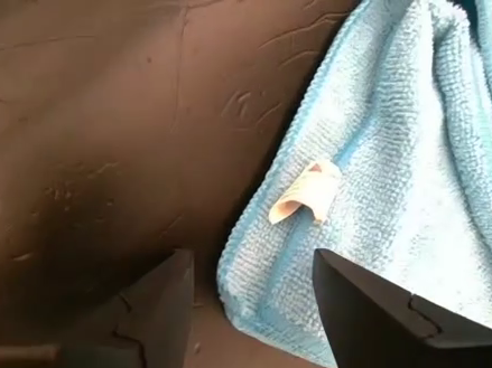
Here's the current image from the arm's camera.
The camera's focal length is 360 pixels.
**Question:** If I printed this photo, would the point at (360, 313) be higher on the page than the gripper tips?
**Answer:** No.

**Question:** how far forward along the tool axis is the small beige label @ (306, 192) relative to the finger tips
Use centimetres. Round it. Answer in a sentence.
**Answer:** The gripper's remaining advance to be level with the small beige label @ (306, 192) is 1 cm.

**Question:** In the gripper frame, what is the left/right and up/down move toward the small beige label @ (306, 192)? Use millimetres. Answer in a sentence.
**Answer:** To line the gripper up with the small beige label @ (306, 192) in its own frame, it should move 16 mm right and 20 mm up.

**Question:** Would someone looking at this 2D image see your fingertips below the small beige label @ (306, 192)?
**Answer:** Yes.

